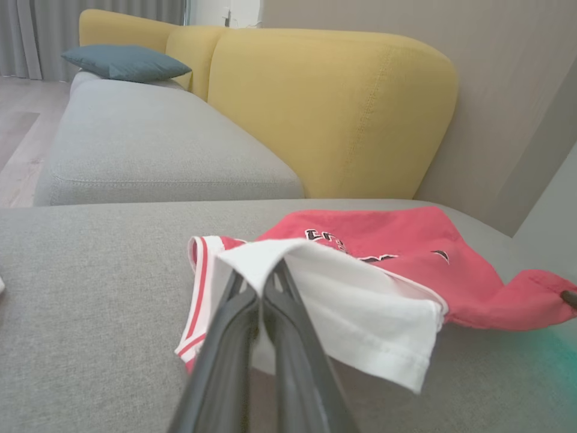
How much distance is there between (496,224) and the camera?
2.599ft

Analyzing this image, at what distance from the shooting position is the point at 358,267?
5.14 inches

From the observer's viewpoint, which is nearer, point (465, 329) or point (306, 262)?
point (306, 262)

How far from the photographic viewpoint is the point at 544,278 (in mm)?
339

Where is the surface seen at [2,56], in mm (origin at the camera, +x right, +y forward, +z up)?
(-2626, 2406, 1490)

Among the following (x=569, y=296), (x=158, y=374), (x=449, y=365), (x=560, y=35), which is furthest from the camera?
(x=560, y=35)

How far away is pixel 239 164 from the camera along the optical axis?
660 millimetres

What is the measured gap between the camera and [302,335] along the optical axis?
0.069 metres

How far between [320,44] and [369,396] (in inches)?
31.65

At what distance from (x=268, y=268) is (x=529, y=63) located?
841 mm

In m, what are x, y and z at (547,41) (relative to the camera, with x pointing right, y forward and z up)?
(0.526, 0.630, 0.355)

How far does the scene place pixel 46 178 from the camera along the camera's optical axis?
48.3cm

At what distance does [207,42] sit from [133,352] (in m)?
1.647

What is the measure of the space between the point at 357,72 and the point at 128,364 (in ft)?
2.203

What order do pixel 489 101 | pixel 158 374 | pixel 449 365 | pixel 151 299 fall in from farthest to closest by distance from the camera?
pixel 489 101 → pixel 449 365 → pixel 151 299 → pixel 158 374

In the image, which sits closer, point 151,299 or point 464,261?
point 151,299

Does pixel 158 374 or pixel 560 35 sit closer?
pixel 158 374

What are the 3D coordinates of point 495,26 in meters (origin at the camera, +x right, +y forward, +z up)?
(0.472, 0.709, 0.435)

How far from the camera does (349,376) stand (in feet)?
0.709

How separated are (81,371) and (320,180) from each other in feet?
2.125

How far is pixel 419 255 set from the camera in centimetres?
30.5

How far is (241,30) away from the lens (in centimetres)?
126.4

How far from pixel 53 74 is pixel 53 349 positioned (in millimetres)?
3664
